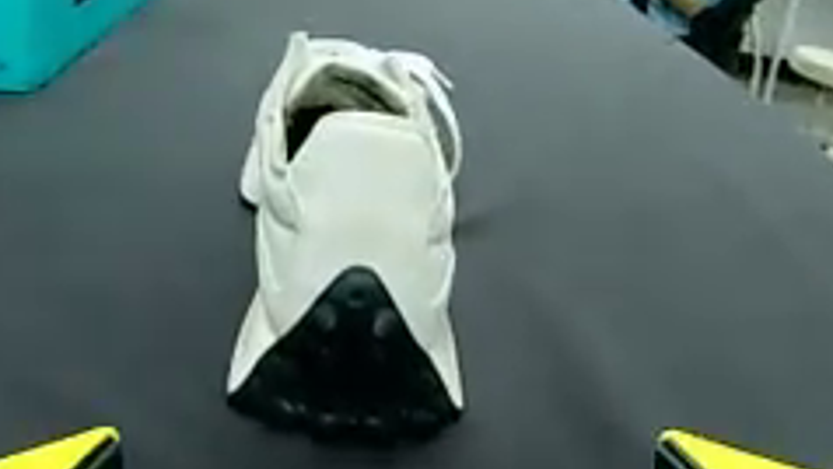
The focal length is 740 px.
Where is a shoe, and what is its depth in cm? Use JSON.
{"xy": [348, 355], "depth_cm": 24.3}
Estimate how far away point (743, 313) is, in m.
0.36
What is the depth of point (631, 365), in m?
0.31
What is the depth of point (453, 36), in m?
0.80
